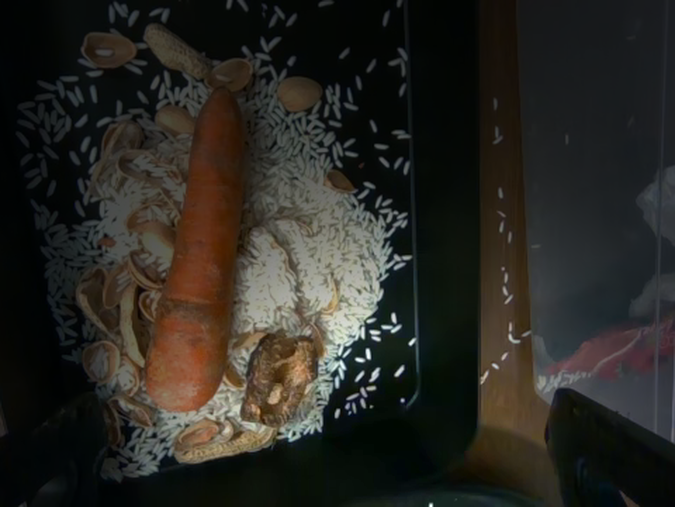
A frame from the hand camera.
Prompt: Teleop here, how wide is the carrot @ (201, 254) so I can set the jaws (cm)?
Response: 2.4 cm

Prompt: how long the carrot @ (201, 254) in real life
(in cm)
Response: 12.5 cm

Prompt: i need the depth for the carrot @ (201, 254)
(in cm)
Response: 17.7 cm

